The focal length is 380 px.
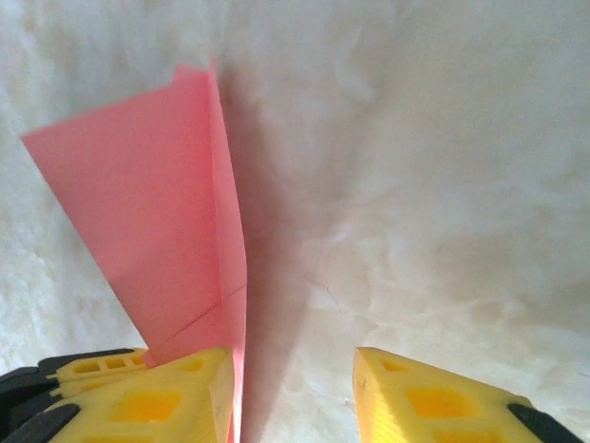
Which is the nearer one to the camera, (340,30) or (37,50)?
(340,30)

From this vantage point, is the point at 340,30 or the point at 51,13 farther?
the point at 51,13

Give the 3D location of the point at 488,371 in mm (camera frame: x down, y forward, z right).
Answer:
(46, 115, 60)

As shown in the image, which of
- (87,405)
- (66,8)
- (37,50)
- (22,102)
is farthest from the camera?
(22,102)

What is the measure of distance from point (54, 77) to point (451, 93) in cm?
29.9

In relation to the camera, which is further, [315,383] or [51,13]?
[51,13]

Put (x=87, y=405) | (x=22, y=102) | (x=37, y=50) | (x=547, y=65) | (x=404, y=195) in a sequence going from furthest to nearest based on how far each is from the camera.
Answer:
(x=22, y=102) → (x=37, y=50) → (x=404, y=195) → (x=547, y=65) → (x=87, y=405)

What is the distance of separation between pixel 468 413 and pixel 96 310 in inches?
11.33

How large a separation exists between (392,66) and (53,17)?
0.279m

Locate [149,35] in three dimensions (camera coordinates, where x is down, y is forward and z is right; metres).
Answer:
(-0.102, 0.204, -0.080)

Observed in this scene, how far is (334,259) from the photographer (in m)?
0.145

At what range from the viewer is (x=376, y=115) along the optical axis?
0.422 ft

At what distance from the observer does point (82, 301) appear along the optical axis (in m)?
0.298

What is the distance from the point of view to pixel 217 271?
188 mm

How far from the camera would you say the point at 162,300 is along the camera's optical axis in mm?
178

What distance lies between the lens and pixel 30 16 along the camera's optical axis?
0.300 meters

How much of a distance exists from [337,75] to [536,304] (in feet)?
0.322

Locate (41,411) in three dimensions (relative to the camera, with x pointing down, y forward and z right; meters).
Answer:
(0.067, 0.130, -0.090)

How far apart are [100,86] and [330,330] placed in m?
0.216

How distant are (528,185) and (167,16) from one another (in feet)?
0.608

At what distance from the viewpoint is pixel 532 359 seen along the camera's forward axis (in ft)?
0.352

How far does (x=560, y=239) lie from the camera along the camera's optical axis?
10.0cm

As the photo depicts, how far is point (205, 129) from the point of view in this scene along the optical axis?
180 mm
